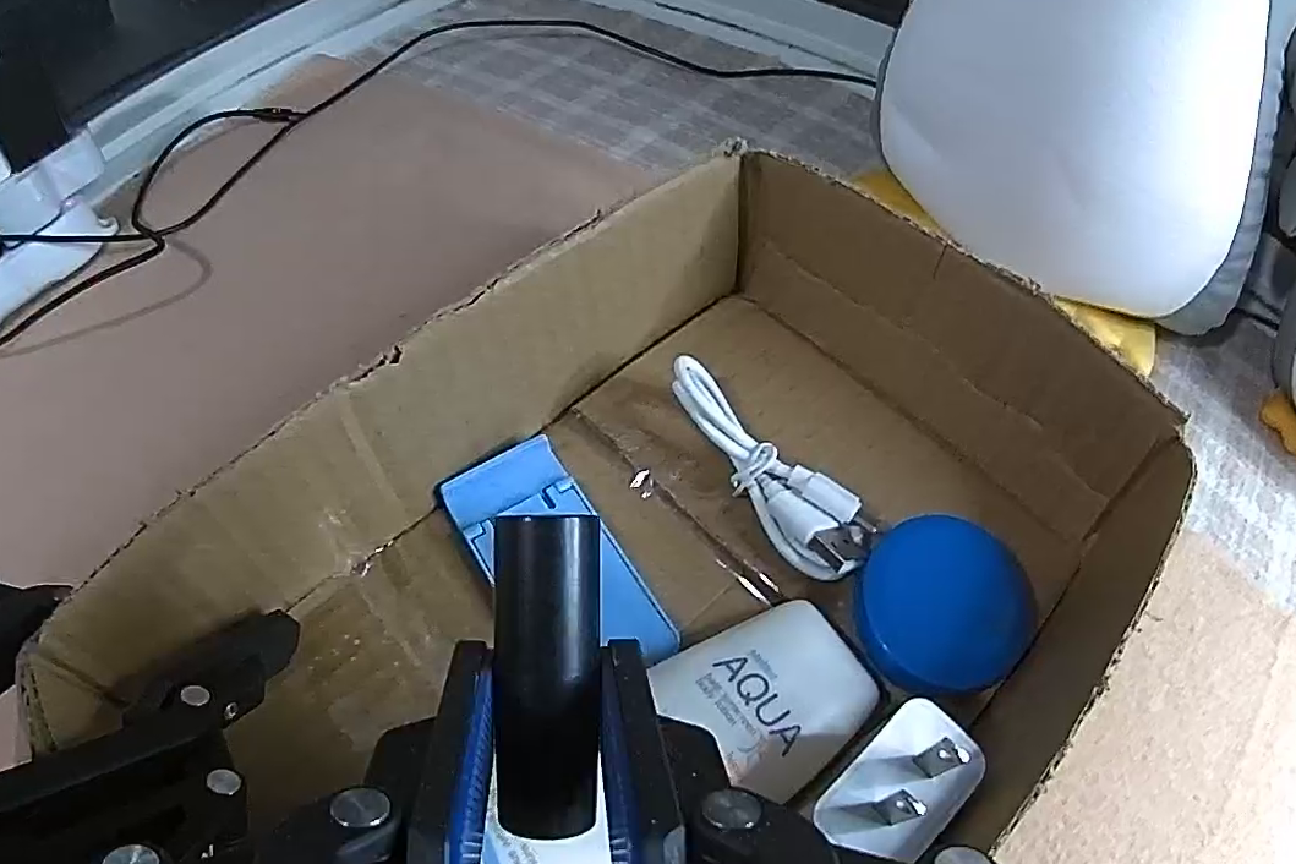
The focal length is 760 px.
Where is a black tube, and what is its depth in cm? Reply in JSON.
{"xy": [551, 554], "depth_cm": 11.5}
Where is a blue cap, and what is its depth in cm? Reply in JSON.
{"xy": [945, 610], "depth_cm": 17.0}
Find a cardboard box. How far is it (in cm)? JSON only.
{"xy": [904, 372], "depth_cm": 21.8}
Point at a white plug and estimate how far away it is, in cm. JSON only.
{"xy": [918, 770], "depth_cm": 12.5}
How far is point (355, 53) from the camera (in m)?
0.432
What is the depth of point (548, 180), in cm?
31.8
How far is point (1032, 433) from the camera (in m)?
0.189
